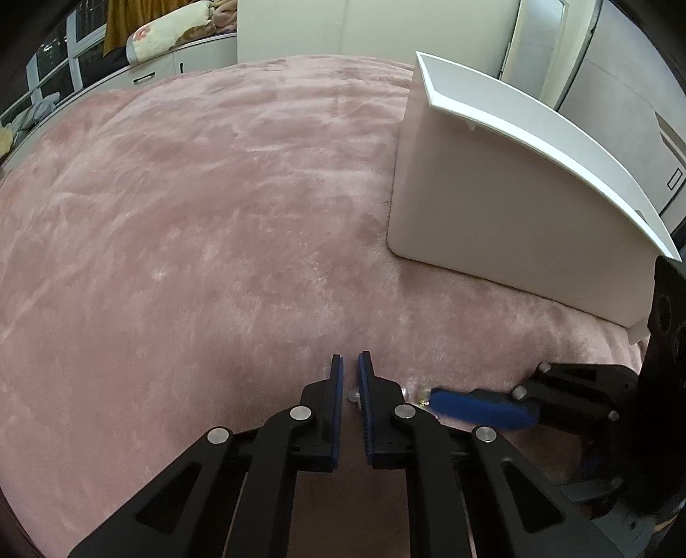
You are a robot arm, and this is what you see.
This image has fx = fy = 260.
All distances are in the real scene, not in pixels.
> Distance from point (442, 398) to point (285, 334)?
0.080 m
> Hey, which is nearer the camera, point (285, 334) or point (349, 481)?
Point (349, 481)
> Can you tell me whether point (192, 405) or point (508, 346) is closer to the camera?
Point (192, 405)
